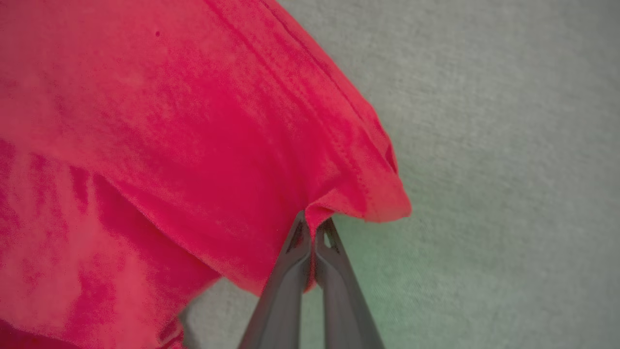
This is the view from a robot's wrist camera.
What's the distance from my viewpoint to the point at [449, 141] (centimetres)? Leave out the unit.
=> 11.0
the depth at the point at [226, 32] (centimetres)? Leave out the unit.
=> 9.3
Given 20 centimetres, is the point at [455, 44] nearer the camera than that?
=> Yes
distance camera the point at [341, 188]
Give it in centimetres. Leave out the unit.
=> 9.3
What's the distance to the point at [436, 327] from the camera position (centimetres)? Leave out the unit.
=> 11.1
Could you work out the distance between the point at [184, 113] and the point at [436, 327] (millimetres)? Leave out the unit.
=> 146
